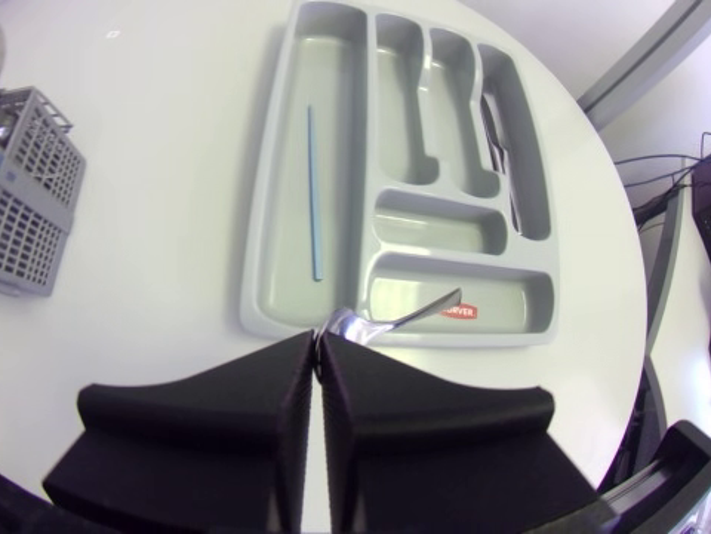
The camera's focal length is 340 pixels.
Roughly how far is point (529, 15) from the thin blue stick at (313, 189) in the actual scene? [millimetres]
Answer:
637 millimetres
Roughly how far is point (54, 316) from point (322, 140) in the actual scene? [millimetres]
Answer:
308 millimetres
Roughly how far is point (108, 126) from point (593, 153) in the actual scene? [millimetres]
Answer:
664 millimetres
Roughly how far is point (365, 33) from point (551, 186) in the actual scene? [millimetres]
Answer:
253 millimetres
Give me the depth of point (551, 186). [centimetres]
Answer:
30.3 centimetres
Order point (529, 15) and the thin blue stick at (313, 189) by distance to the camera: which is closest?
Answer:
The thin blue stick at (313, 189)
